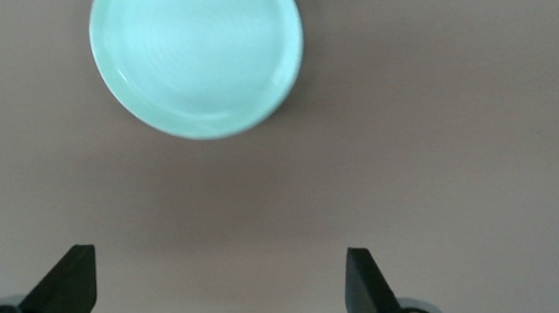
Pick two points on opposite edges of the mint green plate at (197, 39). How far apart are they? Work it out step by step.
True size ≈ 19.2 cm
Opposite edges: (90, 35), (301, 35)
Apparent size = 301 - 90 = 211 px
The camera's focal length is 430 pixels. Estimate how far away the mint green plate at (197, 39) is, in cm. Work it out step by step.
Depth = focal length * true size / apparent size = 430 * 19.2 / 211 = 39.1 cm
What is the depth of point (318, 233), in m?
0.483
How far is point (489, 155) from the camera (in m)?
0.445
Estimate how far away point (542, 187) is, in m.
0.457
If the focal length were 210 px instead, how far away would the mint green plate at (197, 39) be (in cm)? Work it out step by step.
Depth = focal length * true size / apparent size = 210 * 19.2 / 211 = 19.1 cm
